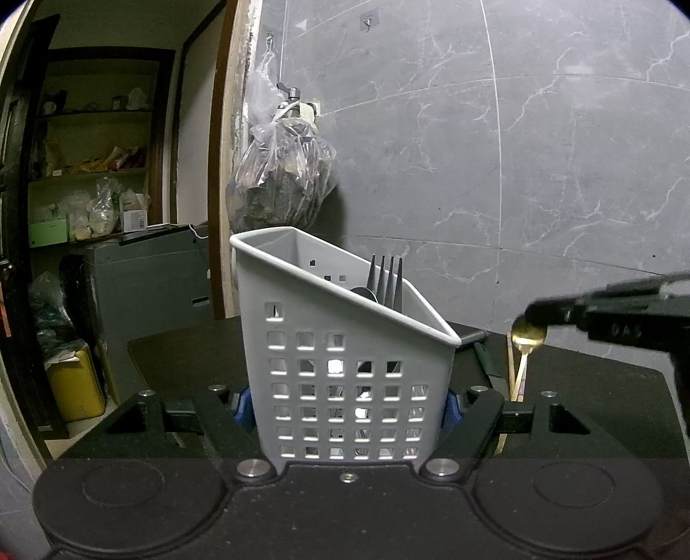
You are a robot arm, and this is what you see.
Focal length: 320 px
Operator: Tell me how far into the scene the grey wall at <518, 151> sits, measured from the camera. Answer in mm. Roughly is fine. Digits only.
Robot: 431
Operator: Compare the depth of pixel <215, 109> and pixel <529, 269>. Which is farther?
Robot: pixel <215, 109>
Operator: Would pixel <347, 426> be more than 63 mm from the camera in this shot?
Robot: yes
Operator: Compared to pixel <539, 250>, how much farther from the lens is pixel <290, 114> (mm)? Roughly is fine. Digits only.
Robot: 215
Operator: In this photo, does pixel <126, 379> lie less than 500 mm from the point the shot was taken from?
Robot: no
Operator: How far off is the grey wall at <518, 151> from pixel <347, 426> (mm)? Roughly is fine. Digits only.
Robot: 505
